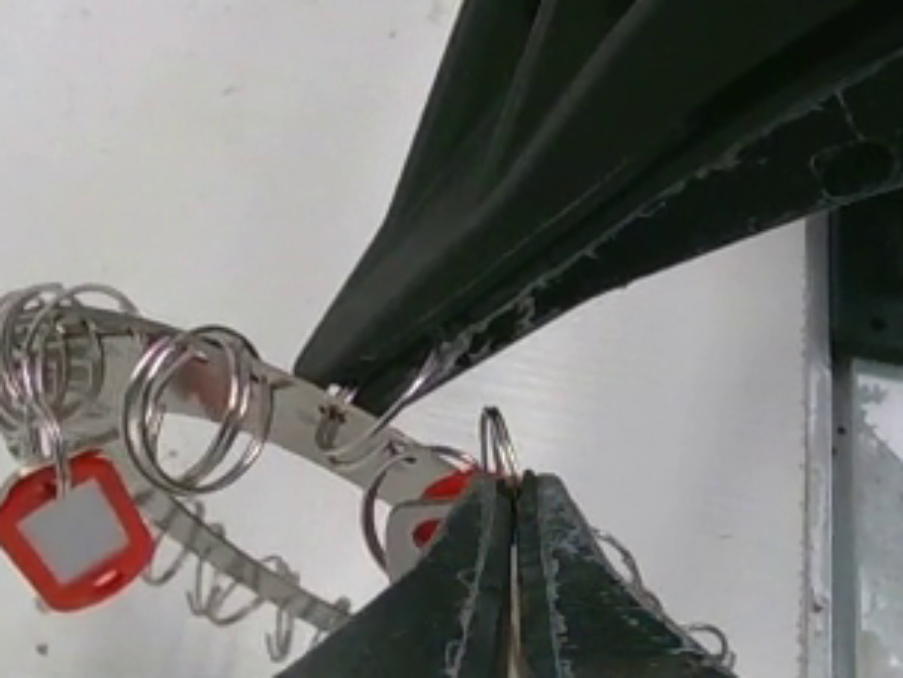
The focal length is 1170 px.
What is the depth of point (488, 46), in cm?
18.5
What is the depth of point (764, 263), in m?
0.462
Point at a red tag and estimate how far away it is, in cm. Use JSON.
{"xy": [81, 545], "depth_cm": 18.1}
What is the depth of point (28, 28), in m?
0.476
